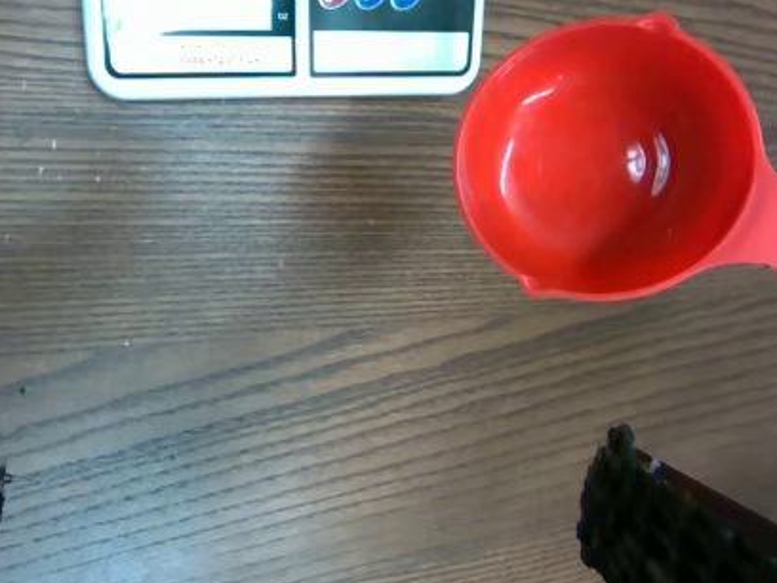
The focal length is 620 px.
Q: Please check if the fingers are aligned to the scoop located at (625, 193) within 4 centimeters. Write 1 for yes and 0 for no.
A: 0
Q: In the image seen by the wrist camera, must the arm shift upward or downward to aim at the white scale located at (294, 2)?
A: Per the wrist feed, pointing the jaws at the white scale located at (294, 2) needs a move up.
Q: How far left or right should I steer the arm to line up with the white scale located at (294, 2)?
A: Laterally, the white scale located at (294, 2) lies away from the gripper tips by 0.3 centimeters left.
Q: Ignoring left-right and up-down, how far ahead of the fingers along the approach axis is the scoop located at (625, 193)?
A: The fingertips would draw level with the scoop located at (625, 193) after a forward move of 7.6 centimeters.
Q: How far is it, along the gripper's heading, from the fingertips to the white scale located at (294, 2)?
A: The forward distance from the fingertips along the tool axis to the white scale located at (294, 2) is 17.0 centimeters.
